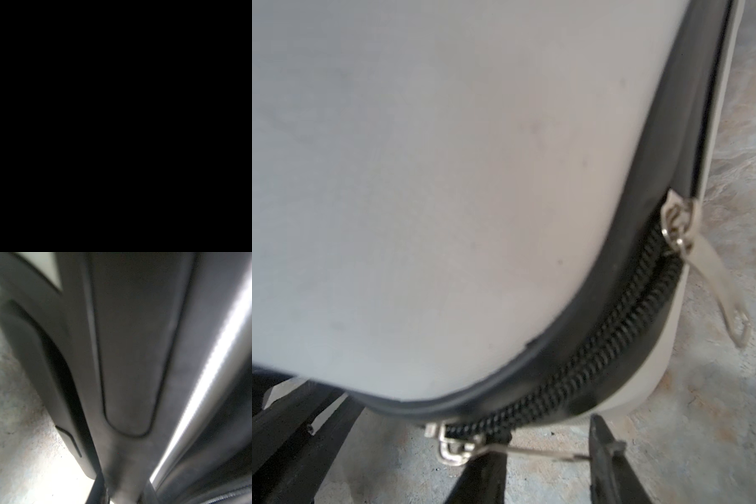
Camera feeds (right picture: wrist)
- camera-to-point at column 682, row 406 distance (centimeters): 13
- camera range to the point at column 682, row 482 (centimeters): 11
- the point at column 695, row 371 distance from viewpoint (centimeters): 13
